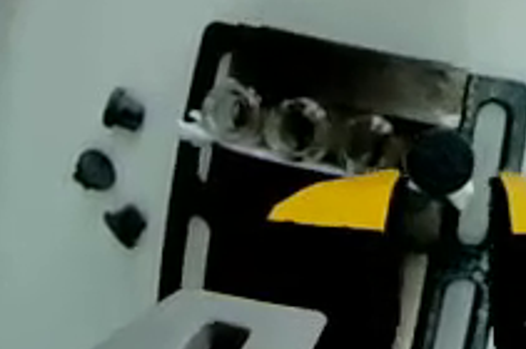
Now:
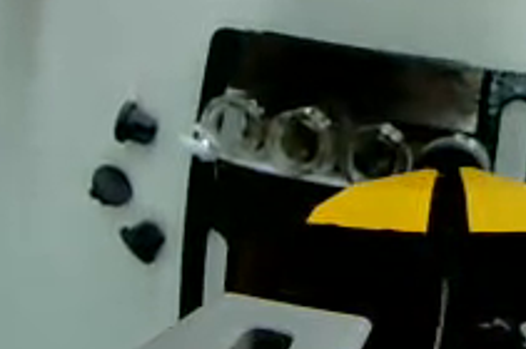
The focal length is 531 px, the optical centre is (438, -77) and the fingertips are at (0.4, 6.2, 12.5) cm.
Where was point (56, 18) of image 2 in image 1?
[44, 3]
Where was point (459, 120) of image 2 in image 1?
[444, 117]
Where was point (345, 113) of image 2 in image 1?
[335, 106]
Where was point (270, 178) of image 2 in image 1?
[268, 164]
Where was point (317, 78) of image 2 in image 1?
[305, 73]
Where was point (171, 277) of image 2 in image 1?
[151, 263]
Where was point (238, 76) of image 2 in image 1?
[226, 68]
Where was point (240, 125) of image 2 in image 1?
[232, 114]
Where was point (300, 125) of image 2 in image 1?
[297, 115]
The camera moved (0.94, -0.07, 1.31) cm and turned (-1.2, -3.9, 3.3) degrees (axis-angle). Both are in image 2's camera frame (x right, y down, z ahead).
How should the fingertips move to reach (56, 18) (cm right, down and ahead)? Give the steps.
In image 1: (44, 3)
Lens distortion: large, but it mostly cancels out here
Without the rotation = (44, 3) rotated by (1.2, 3.9, -3.3) degrees = (103, 9)
Disparity in x = 103 - 56 = 47 px
Pixels from centre = 103 - 438 = -335 px
Depth = (focal length · move right - pixels from centre · move ahead) / disparity = (531 · 0.94 - (-335) · 1.31) / 47 = (499.14 - (-438.85)) / 47 = 937.99 / 47 = 20.0 cm
Right of the camera ≈ -18.1 cm
Down from the camera ≈ 4.5 cm
From the fingertips = (right, down, depth) - fingertips = (-18.1, 4.5, 20.0) - (0.4, 6.2, 12.5) = (-18.5, -1.7, 7.5) cm
Between the fingers? no
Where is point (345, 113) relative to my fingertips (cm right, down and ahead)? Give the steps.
In image 1: (335, 106)
Lens distortion: large, but it mostly cancels out here
Without the rotation = (335, 106) rotated by (1.2, 3.9, -3.3) degrees = (383, 96)
Disparity in x = 383 - 345 = 38 px
Pixels from centre = 383 - 438 = -55 px
Depth = (focal length · move right - pixels from centre · move ahead) / disparity = (531 · 0.94 - (-55) · 1.31) / 38 = (499.14 - (-72.05)) / 38 = 571.19 / 38 = 15.0 cm
Right of the camera ≈ -2.8 cm
Down from the camera ≈ 5.7 cm
From the fingertips = (right, down, depth) - fingertips = (-2.8, 5.7, 15.0) - (0.4, 6.2, 12.5) = (-3.2, -0.5, 2.5) cm
Between the fingers? no
